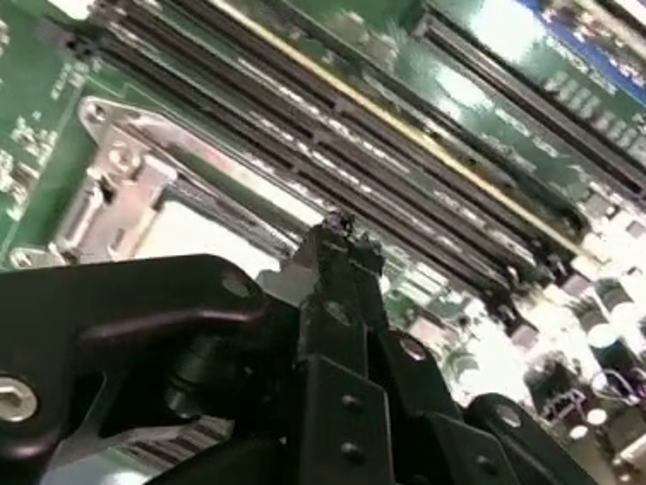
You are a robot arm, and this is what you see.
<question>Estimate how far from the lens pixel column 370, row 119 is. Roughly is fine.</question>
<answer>19 cm</answer>
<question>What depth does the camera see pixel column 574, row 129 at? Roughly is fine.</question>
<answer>18 cm</answer>
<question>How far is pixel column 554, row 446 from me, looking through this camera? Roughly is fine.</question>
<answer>11 cm</answer>
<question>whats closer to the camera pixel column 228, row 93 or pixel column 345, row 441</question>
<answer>pixel column 345, row 441</answer>
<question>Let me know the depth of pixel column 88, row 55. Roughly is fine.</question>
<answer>17 cm</answer>
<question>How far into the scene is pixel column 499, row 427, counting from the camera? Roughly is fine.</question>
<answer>11 cm</answer>
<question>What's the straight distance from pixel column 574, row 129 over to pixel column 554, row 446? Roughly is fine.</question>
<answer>9 cm</answer>
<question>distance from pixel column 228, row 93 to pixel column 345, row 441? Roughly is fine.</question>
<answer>12 cm</answer>
